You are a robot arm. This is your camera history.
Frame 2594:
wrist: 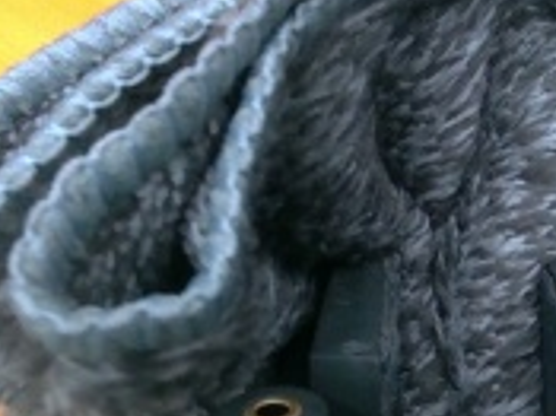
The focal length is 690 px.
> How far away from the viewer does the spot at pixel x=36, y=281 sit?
Estimated at 6.7 centimeters.
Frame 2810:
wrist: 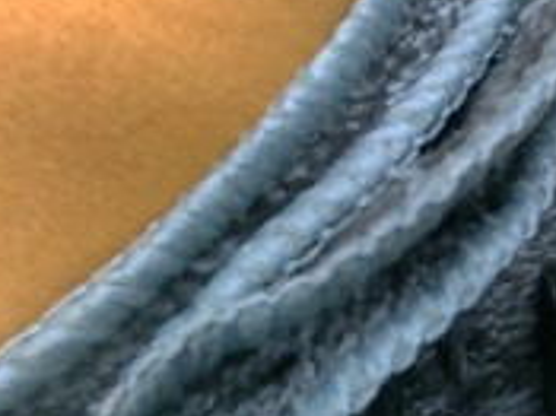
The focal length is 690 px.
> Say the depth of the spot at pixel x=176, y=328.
Roughly 7.0 centimeters.
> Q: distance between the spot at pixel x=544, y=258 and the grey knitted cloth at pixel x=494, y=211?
roughly 2.7 centimeters
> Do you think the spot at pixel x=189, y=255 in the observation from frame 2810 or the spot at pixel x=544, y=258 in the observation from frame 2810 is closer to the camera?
The spot at pixel x=189, y=255 in the observation from frame 2810 is the nearer one.
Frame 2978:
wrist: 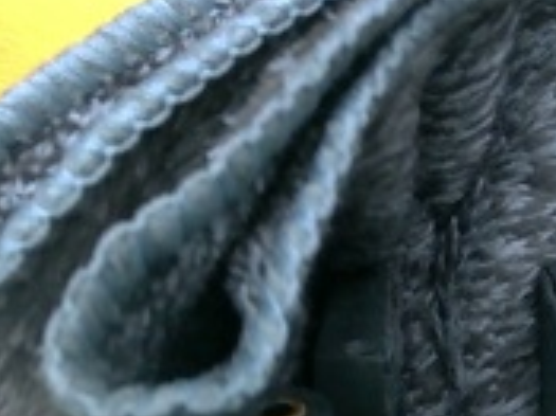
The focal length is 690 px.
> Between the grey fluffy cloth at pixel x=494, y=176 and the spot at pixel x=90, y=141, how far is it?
Somewhere around 6.1 centimeters.
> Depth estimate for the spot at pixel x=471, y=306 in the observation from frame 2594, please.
Maybe 9.4 centimeters.
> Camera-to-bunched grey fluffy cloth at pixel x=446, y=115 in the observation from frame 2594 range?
I'd say 9.0 centimeters.
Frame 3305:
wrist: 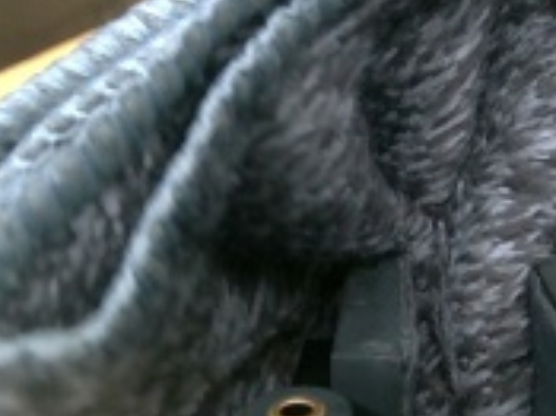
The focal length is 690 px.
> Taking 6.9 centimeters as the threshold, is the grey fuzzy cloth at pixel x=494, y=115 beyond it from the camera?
yes
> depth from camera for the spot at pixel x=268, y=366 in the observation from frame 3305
About 9.1 centimeters from the camera.
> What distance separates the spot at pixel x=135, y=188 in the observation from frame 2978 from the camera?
It's 7.6 centimeters away.
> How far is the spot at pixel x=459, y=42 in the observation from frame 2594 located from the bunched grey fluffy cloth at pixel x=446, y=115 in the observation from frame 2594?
I get 0.9 centimeters.
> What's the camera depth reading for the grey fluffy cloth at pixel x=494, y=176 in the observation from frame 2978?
The grey fluffy cloth at pixel x=494, y=176 in the observation from frame 2978 sits about 10.6 centimeters away.
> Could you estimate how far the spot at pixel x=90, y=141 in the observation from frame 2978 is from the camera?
Depth: 7.4 centimeters.
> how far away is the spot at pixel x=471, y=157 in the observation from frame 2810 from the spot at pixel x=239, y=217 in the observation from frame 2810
Roughly 2.5 centimeters.
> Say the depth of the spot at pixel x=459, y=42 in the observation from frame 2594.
About 8.7 centimeters.
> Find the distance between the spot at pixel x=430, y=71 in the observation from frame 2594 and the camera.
8.7 centimeters, roughly.
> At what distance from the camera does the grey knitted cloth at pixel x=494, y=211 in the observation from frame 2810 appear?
7.3 centimeters.
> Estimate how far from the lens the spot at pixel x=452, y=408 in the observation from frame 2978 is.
Looks like 9.7 centimeters.
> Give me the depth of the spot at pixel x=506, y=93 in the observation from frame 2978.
Roughly 10.3 centimeters from the viewpoint.
